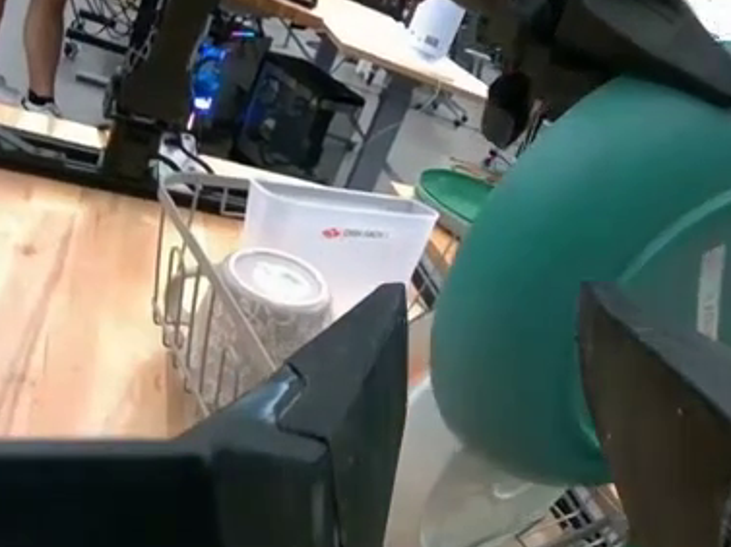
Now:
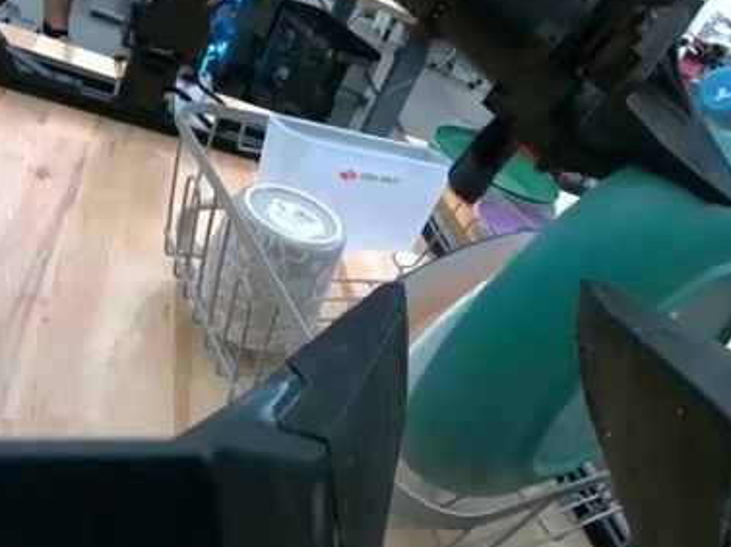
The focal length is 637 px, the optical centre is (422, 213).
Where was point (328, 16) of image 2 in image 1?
[311, 65]
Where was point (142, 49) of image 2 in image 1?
[125, 119]
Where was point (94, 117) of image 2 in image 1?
[79, 189]
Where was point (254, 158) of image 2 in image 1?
[239, 221]
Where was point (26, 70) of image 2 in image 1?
[10, 148]
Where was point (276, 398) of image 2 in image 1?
on the gripper
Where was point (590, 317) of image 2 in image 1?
on the gripper
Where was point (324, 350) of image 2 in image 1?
on the gripper
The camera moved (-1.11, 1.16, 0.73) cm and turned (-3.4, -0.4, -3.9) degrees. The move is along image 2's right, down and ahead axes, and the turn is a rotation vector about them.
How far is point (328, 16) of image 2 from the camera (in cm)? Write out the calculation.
In image 1: (311, 65)
Lens distortion: small
With the camera's turn undone = (311, 65) rotated by (3.4, 0.4, 3.9) degrees = (326, 18)
Shift in x = 326 - 328 = -2 px, too small to triangulate
Depth by eye ~ 277.3 cm
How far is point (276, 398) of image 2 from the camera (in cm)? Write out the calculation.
In image 1: it moves with the camera, so can't triangulate
Depth by eye ~ 6.6 cm
